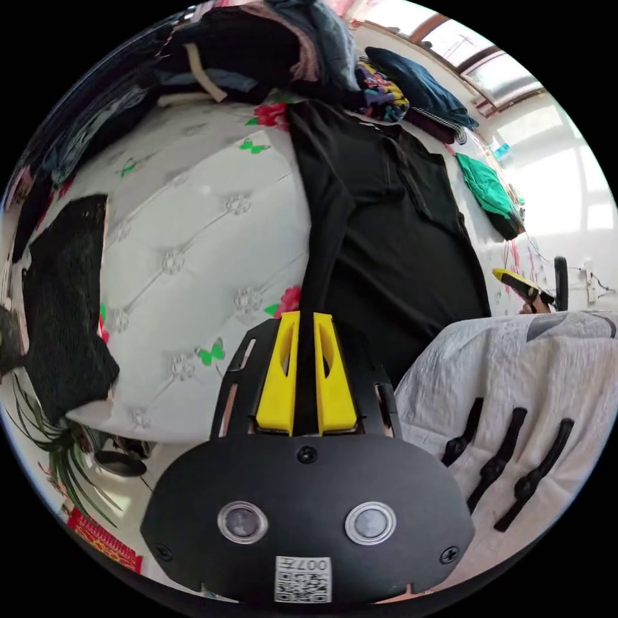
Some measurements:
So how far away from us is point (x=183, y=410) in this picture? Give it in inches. 7.9
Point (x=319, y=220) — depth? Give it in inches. 10.1
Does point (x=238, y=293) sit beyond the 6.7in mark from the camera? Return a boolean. true
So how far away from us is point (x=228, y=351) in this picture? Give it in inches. 8.9
